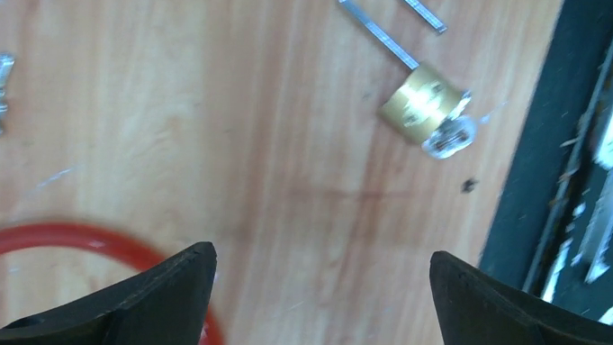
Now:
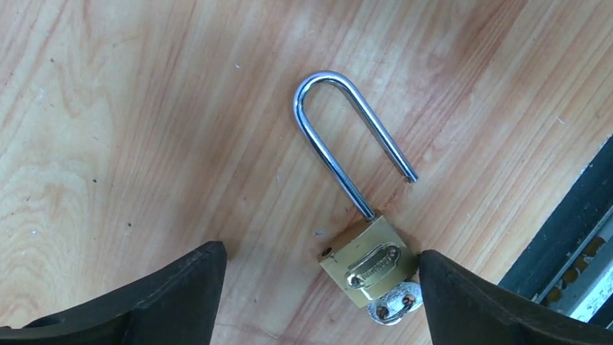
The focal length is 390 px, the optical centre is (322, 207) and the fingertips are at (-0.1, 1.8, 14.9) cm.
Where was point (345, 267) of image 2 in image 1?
[399, 109]
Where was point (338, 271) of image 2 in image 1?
[395, 114]
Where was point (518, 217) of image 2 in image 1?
[528, 27]
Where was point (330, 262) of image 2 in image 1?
[386, 107]
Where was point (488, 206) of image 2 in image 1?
[497, 28]
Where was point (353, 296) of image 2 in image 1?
[412, 133]
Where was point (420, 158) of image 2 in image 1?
[429, 4]
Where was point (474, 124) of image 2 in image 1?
out of view
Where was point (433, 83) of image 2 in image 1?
out of view
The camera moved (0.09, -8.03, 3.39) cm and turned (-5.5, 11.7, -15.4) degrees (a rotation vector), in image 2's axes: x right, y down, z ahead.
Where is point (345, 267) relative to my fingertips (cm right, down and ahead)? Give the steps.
Match in image 1: (399, 109)
Lens distortion: small
With the camera's turn undone = (399, 109) rotated by (5.5, -11.7, 15.4) degrees = (348, 85)
Shift in y = 85 - 267 = -182 px
Pixels from centre = 85 - 207 = -122 px
Depth = (focal length * move down - pixels from centre * move ahead) / shift = (390 * (-8.03) - (-122) * 3.39) / (-182) = (-3131.7 - (-413.58)) / (-182) = -2718.12 / (-182) = 14.9 cm
Right of the camera = (x - centre x) * depth / focal length = (345 - 322) * 14.9 / 390 = 0.9 cm
Down from the camera = (y - centre y) * depth / focal length = (267 - 207) * 14.9 / 390 = 2.3 cm
Offset = (right, down, depth) - fingertips = (0.9, 2.3, 14.9) - (-0.1, 1.8, 14.9) = (1.0, 0.5, 0.0) cm
If I closed now, would that point be between the fingertips? yes
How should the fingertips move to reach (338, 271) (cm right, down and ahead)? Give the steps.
Match in image 1: (395, 114)
Lens distortion: small
With the camera's turn undone = (395, 114) rotated by (5.5, -11.7, 15.4) degrees = (343, 89)
Shift in y = 89 - 271 = -182 px
Pixels from centre = 89 - 207 = -118 px
Depth = (focal length * move down - pixels from centre * move ahead) / shift = (390 * (-8.03) - (-118) * 3.39) / (-182) = (-3131.7 - (-400.02)) / (-182) = -2731.68 / (-182) = 15.0 cm
Right of the camera = (x - centre x) * depth / focal length = (338 - 322) * 15.0 / 390 = 0.6 cm
Down from the camera = (y - centre y) * depth / focal length = (271 - 207) * 15.0 / 390 = 2.5 cm
Offset = (right, down, depth) - fingertips = (0.6, 2.5, 15.0) - (-0.1, 1.8, 14.9) = (0.7, 0.7, 0.1) cm
If I closed now, would that point be between the fingertips? yes
